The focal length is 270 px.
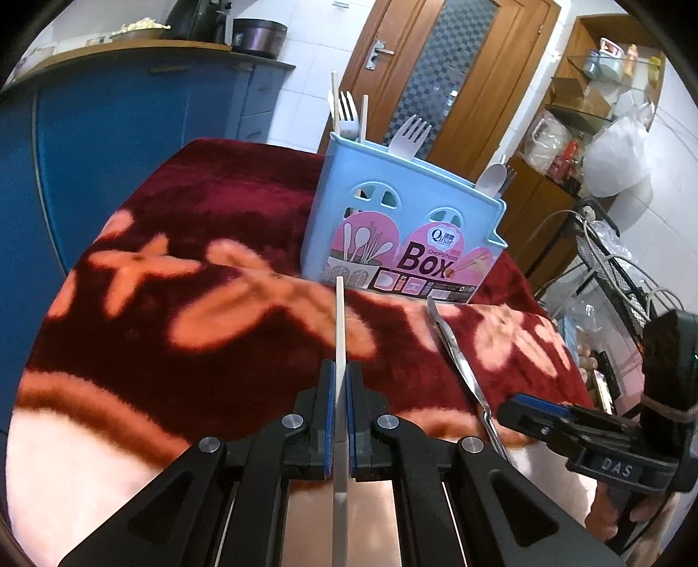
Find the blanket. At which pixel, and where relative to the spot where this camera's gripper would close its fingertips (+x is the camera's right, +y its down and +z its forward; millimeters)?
[183,314], offset (-102, -25, 20)

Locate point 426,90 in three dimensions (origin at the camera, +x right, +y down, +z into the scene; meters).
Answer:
(0.407, -1.020, 0.982)

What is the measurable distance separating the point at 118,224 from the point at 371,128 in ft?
4.321

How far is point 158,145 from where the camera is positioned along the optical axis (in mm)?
488

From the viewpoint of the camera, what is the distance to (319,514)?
10.1 centimetres

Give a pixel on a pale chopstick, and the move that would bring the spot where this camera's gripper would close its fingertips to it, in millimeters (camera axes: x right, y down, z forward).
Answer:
(340, 331), offset (-1, -18, 4)

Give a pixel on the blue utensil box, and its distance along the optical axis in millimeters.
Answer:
[401,235], 198 millimeters

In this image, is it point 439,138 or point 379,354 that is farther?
point 439,138

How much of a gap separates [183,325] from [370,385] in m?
0.122

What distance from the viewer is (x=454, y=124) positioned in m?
1.075

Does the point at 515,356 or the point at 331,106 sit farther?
the point at 515,356

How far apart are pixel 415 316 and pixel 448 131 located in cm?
132.7

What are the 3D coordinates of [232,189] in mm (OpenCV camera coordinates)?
(-126, -125, 271)

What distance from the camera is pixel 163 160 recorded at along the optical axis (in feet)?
1.777

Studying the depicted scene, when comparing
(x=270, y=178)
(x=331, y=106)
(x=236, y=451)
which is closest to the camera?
(x=236, y=451)

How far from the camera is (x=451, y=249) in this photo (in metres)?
0.213

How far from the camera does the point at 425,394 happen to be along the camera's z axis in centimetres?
16.9

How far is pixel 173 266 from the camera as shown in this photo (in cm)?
17.2

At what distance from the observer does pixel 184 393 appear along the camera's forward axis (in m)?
0.120

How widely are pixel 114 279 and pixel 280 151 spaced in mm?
353
